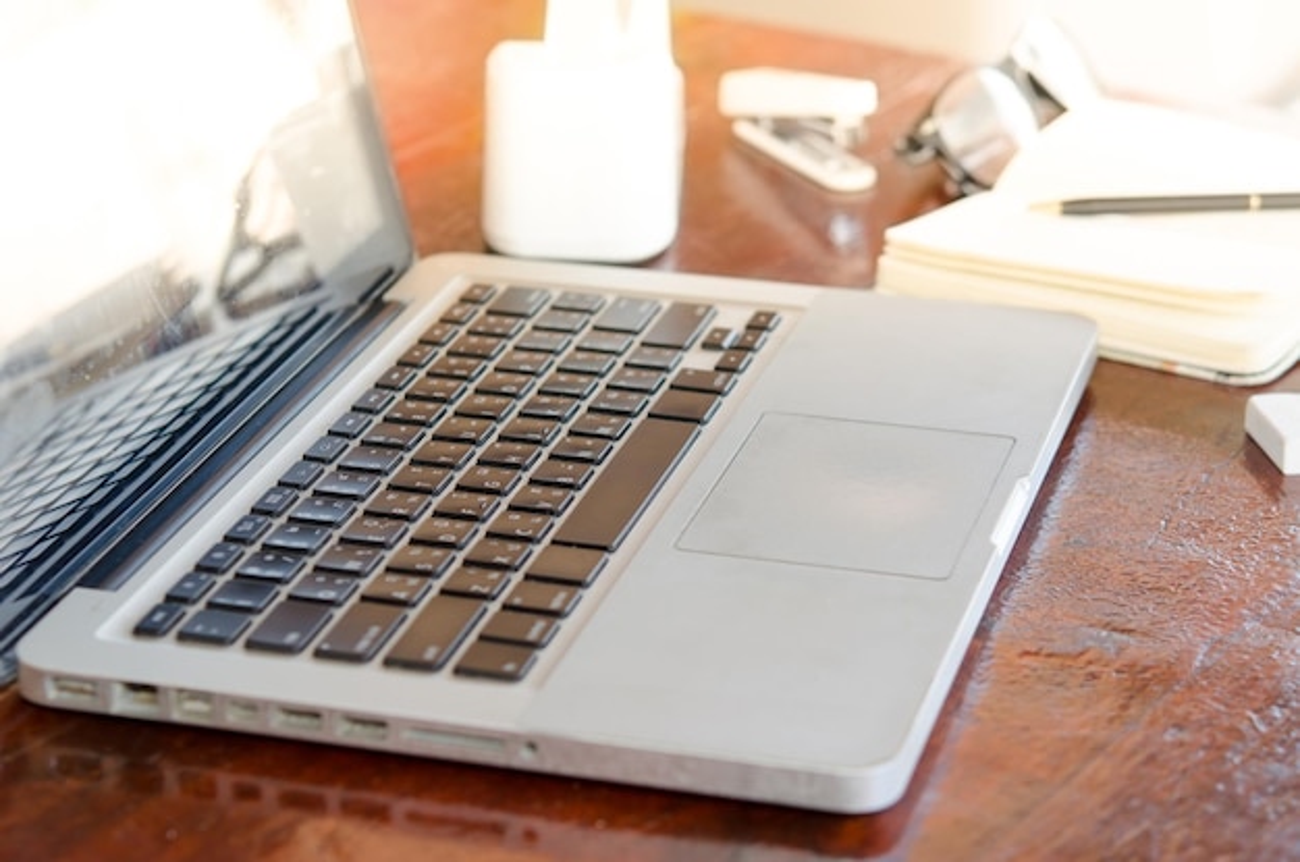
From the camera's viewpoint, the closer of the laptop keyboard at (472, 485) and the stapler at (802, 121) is the laptop keyboard.
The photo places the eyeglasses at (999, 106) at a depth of 43.6 inches.
